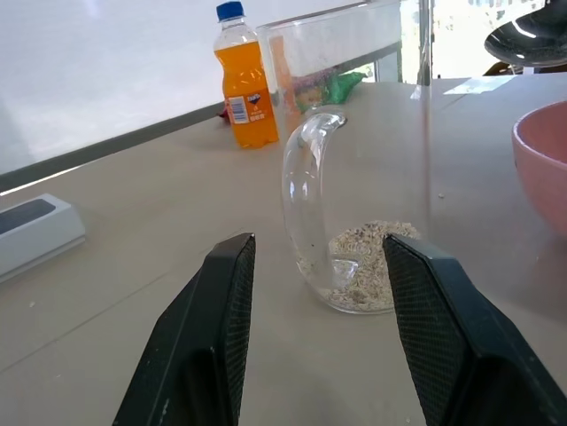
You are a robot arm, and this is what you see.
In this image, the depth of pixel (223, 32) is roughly 40 cm.
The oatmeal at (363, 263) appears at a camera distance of 17 cm.
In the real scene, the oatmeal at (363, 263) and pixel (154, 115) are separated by 69 cm, point to point.
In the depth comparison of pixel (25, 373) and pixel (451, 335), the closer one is pixel (451, 335).
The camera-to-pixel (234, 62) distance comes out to 40 cm.
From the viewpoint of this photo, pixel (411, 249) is 8 cm away.
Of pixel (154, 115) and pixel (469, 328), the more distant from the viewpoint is pixel (154, 115).
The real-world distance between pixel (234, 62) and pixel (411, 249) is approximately 38 cm.
